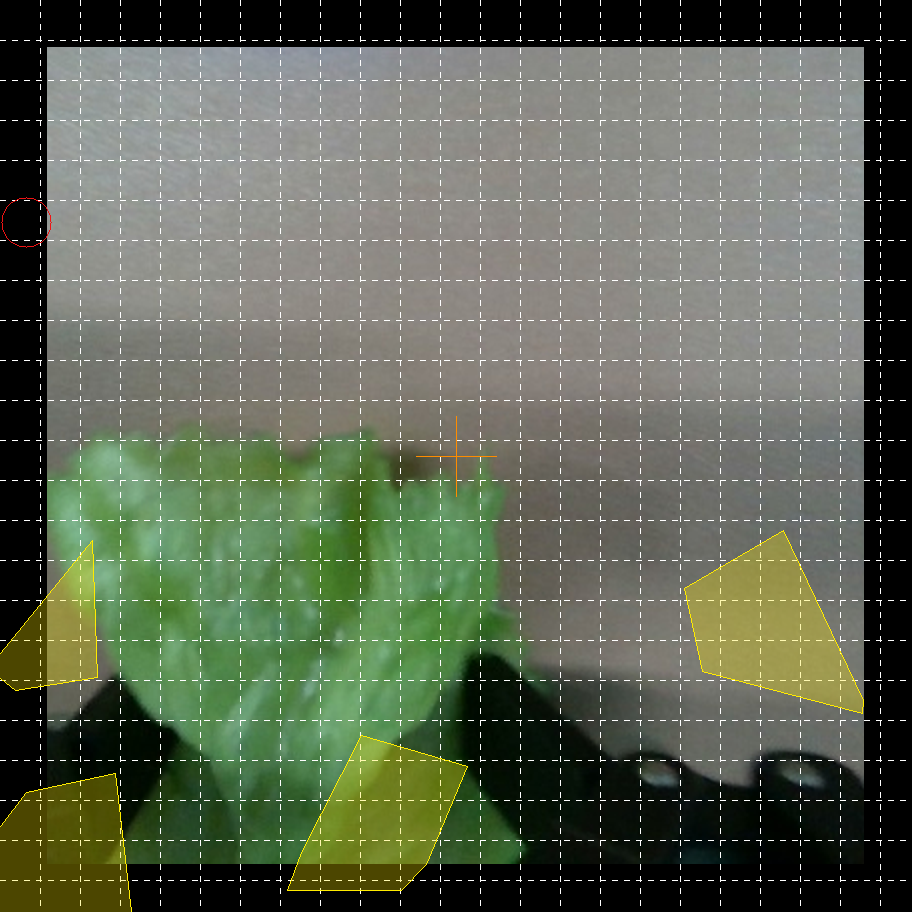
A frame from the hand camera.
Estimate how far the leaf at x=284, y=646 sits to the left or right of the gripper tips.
Best guess: 0.4 cm left.
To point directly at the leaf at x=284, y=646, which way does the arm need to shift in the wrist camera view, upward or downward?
Nudge it up.
